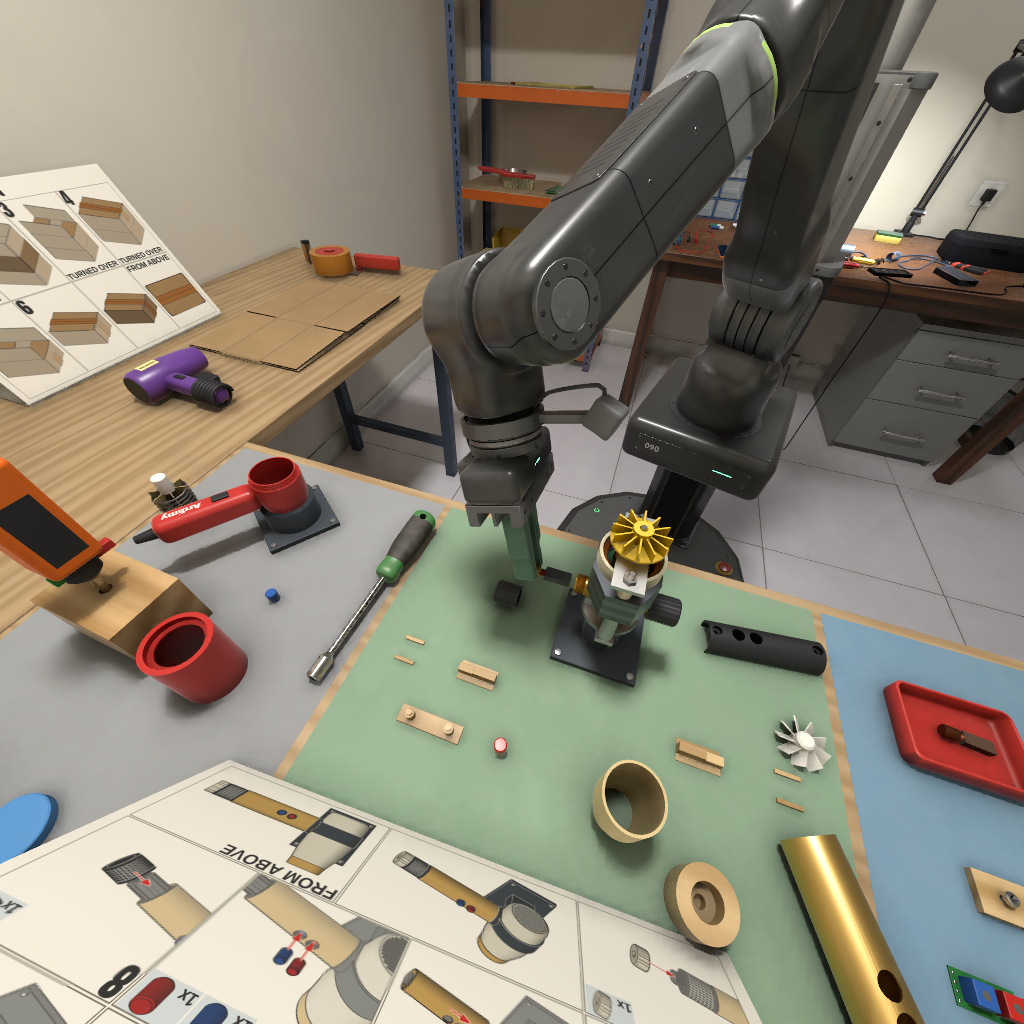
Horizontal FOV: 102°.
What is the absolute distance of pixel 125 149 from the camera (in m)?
0.882

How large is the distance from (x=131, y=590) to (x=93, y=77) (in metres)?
1.119

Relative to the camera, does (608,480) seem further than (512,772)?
Yes

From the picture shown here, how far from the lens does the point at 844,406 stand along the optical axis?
195.4cm

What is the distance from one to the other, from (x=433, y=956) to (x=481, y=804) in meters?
0.124

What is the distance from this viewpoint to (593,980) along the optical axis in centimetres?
24.0

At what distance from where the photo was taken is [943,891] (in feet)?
1.059

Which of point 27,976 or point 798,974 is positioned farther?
point 798,974

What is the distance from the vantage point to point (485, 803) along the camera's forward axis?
1.149ft

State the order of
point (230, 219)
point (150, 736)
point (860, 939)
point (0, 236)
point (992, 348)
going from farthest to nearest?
point (992, 348) → point (230, 219) → point (0, 236) → point (150, 736) → point (860, 939)

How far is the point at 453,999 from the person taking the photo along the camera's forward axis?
0.207 m

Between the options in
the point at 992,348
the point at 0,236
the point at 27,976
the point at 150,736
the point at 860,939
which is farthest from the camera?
the point at 992,348

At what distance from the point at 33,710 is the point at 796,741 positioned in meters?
0.717

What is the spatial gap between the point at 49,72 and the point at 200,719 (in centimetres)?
120.7

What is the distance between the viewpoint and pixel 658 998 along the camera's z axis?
0.240 metres

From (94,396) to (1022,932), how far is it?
131.6cm

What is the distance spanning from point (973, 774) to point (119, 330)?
1395mm

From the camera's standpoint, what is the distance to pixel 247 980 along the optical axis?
19.0cm

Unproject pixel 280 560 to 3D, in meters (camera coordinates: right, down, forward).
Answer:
(-0.288, 0.060, 0.510)

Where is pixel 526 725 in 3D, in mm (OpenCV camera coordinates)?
(14, 205, 393)

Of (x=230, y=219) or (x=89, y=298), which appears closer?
(x=89, y=298)

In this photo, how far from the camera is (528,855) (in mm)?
328

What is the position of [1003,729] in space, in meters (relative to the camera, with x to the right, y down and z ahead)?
(0.474, 0.210, 0.395)
